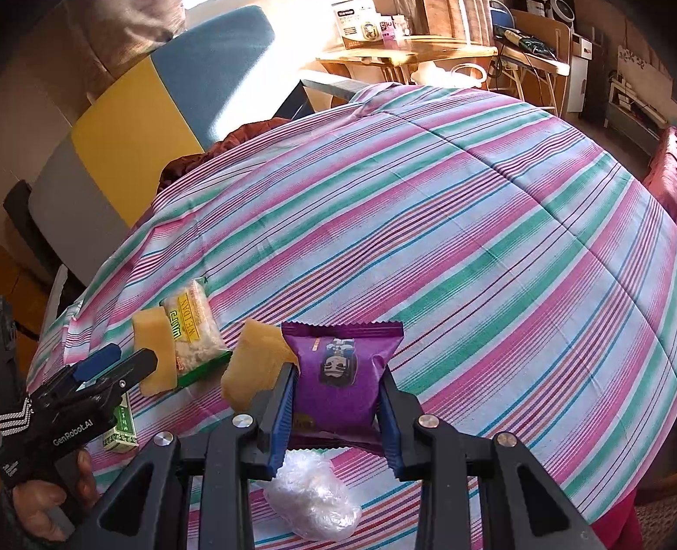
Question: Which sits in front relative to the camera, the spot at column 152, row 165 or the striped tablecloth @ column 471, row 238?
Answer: the striped tablecloth @ column 471, row 238

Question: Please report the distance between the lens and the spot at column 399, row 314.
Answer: approximately 188 mm

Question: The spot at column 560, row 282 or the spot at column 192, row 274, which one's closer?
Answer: the spot at column 560, row 282

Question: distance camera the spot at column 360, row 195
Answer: approximately 271 mm

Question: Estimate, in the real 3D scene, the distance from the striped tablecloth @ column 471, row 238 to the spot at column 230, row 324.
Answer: approximately 224 mm

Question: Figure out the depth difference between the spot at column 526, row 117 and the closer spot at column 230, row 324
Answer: approximately 79 mm

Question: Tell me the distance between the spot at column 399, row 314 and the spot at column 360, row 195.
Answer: approximately 140 mm

